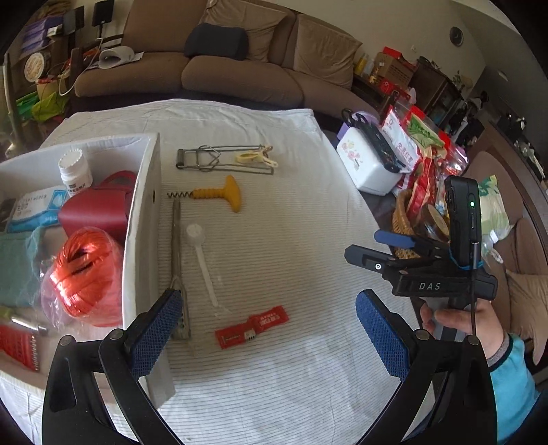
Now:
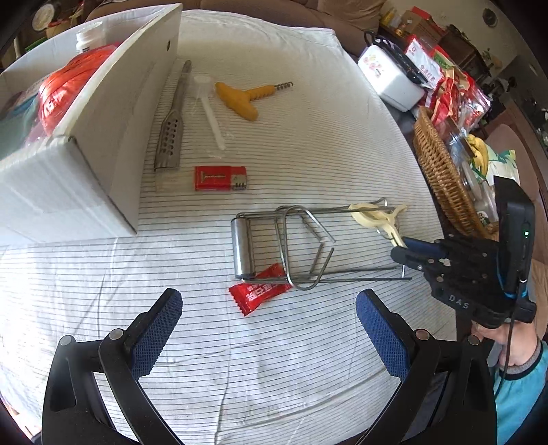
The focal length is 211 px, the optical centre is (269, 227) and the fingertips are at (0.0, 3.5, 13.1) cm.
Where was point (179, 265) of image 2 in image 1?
[207, 404]
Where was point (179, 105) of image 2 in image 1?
[178, 268]
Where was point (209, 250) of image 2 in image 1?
[226, 393]
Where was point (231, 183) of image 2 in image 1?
[245, 338]
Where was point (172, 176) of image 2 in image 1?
[188, 344]
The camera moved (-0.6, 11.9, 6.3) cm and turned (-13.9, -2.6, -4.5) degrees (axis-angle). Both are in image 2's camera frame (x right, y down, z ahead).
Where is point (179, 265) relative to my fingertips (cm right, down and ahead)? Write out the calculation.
Same point in image 1: (207, 404)
Lens distortion: too large to triangulate
Estimated depth: about 15.0 cm
Right of the camera: about -6.9 cm
Down from the camera: about 2.9 cm
Offset = (right, down, depth) - fingertips = (-6.9, 2.9, 15.0) - (0.0, 3.5, 13.1) = (-6.9, -0.6, 1.9) cm
Between the fingers? no
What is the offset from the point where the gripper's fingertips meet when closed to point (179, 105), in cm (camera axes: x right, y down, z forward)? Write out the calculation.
Same point in image 1: (178, 268)
Lens distortion: too large to triangulate
Estimated depth: about 19.1 cm
Right of the camera: about -10.0 cm
Down from the camera: about -13.5 cm
Offset = (right, down, depth) - fingertips = (-10.0, -13.5, 19.1) - (0.0, 3.5, 13.1) = (-10.0, -17.0, 6.0) cm
Between the fingers? no
